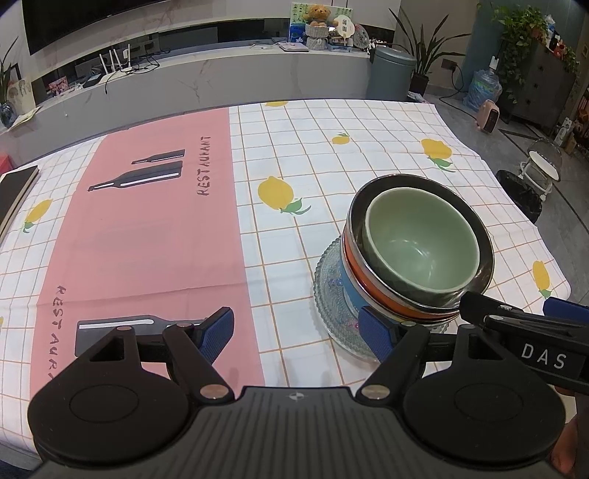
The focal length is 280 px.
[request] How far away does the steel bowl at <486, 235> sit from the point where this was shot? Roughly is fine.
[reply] That's 19 centimeters.
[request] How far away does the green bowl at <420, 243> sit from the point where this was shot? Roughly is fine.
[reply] That's 23 centimeters.
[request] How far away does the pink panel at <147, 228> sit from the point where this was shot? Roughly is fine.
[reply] That's 32 centimeters.
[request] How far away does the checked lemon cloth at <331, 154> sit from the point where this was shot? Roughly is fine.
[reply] That's 43 centimeters.
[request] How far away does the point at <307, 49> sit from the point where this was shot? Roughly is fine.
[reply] That's 125 centimeters.
